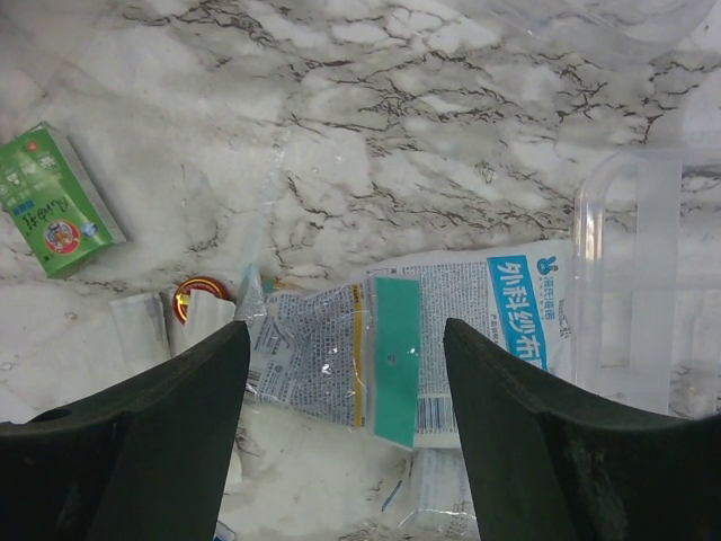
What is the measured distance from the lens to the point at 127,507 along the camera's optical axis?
0.237 ft

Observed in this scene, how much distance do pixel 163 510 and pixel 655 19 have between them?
0.258 metres

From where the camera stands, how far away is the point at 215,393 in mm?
113

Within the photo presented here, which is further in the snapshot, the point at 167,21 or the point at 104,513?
the point at 167,21

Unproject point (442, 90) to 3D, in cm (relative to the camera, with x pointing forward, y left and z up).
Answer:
(20.1, -3.6, 8.3)

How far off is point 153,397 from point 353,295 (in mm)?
119

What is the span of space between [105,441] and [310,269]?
0.150 meters

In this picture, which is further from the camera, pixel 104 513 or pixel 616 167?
pixel 616 167

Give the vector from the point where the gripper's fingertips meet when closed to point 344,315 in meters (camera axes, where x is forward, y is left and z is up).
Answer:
(0.049, 0.003, 0.001)

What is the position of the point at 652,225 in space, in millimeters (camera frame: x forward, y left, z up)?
(209, -138, 22)

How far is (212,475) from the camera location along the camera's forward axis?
0.110 meters

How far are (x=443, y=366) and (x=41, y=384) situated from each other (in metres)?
0.202

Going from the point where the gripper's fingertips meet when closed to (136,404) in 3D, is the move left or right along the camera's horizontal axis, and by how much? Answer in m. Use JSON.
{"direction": "left", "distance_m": 0.036}

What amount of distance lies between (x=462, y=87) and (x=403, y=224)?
68 mm

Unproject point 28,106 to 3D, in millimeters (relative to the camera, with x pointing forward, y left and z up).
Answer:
(203, 156, 77)

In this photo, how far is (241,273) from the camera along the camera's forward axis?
214 mm

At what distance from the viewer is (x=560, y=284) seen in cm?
18.5

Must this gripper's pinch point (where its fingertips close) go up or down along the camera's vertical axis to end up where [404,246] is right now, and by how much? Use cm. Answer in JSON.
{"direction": "up", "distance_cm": 3.2}

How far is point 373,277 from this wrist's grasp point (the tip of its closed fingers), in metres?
0.051

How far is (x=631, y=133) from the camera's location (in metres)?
0.203

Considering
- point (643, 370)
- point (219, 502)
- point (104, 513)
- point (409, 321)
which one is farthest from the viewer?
point (643, 370)

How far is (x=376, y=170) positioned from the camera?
0.207m

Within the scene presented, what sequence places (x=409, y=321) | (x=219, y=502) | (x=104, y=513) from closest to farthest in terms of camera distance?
1. (x=104, y=513)
2. (x=219, y=502)
3. (x=409, y=321)

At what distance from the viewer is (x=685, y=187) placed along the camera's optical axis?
0.206 meters

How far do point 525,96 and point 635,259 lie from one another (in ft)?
0.310

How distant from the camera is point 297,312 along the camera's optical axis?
0.206 meters

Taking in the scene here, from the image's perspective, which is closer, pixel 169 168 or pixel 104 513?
pixel 104 513
